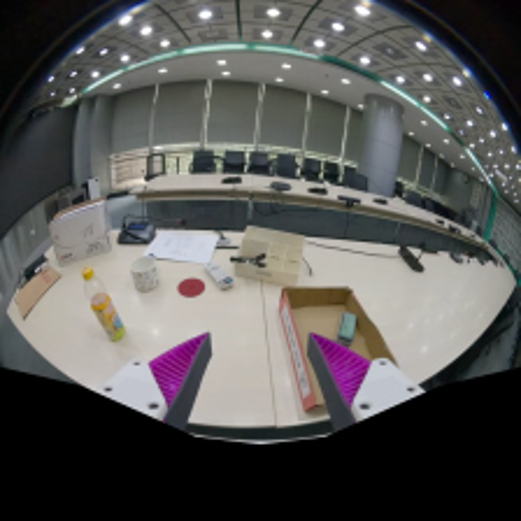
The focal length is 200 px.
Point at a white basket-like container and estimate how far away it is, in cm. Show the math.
Position in the image: (273, 252)
Endpoints: (239, 250), (301, 262)
Size in the image = √((301 - 239)² + (262 - 250)²) = 63 px
Real size ≈ 23.6 cm
Depth = focal length · real size / size in the image = 200 · 23.6 / 63 = 74.9 cm
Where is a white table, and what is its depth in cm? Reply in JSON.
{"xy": [245, 326], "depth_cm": 51.5}
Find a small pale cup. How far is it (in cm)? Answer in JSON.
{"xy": [145, 273], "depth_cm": 54.4}
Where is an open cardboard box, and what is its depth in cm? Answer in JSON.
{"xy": [329, 322], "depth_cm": 54.6}
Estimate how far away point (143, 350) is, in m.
0.400
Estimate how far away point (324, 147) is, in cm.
516.5
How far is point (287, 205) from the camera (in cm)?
207.9
